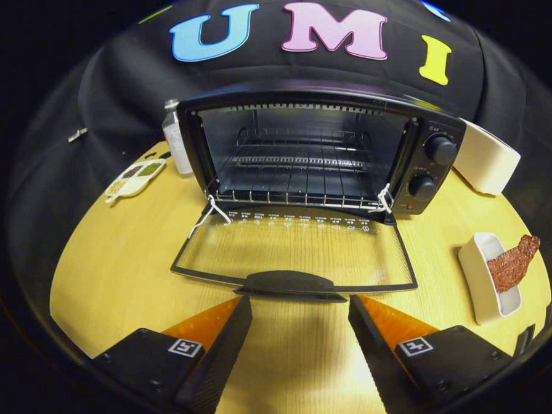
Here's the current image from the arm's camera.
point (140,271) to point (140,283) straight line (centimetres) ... 2.1
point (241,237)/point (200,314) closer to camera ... point (200,314)
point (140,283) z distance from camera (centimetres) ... 22.4
